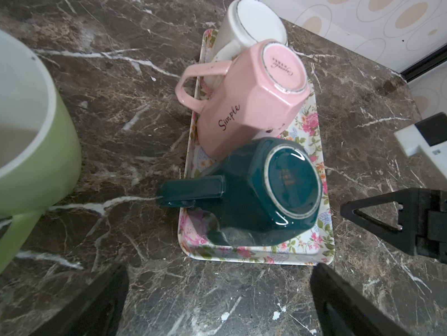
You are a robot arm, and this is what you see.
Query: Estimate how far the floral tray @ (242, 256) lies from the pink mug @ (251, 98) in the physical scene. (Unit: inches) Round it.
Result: It comes to 6in.
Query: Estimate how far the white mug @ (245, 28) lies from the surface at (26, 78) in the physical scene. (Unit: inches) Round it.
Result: It comes to 7in.
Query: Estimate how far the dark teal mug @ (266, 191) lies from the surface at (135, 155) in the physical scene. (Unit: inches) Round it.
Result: It comes to 6in.
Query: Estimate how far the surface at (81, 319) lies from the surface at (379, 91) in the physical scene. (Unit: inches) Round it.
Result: It comes to 26in.
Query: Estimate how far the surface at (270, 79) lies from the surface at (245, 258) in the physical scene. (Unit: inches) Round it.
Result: It comes to 7in.
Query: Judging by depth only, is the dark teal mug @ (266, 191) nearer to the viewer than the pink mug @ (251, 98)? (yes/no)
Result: Yes
